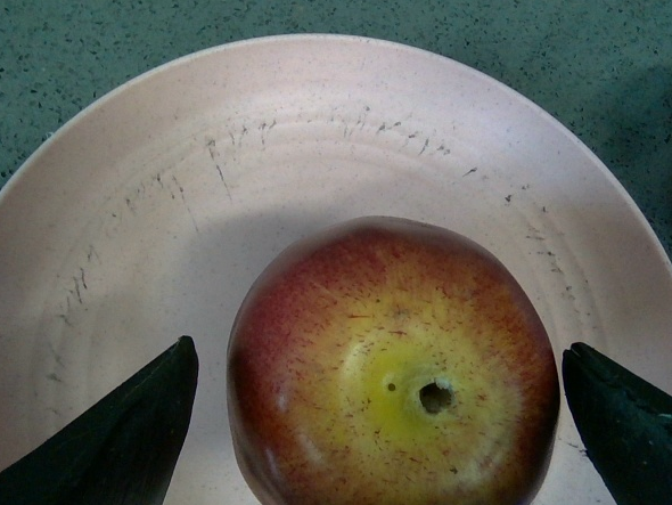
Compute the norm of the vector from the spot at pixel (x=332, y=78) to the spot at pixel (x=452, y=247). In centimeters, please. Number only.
11.1
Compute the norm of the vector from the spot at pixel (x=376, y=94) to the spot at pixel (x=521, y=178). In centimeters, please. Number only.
6.6
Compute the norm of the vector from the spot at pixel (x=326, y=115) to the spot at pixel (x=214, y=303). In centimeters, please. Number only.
8.6
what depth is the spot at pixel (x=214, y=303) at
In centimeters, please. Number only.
15.4
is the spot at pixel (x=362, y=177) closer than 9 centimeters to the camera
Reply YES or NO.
NO
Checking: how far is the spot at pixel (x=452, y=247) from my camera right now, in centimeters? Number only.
9.4
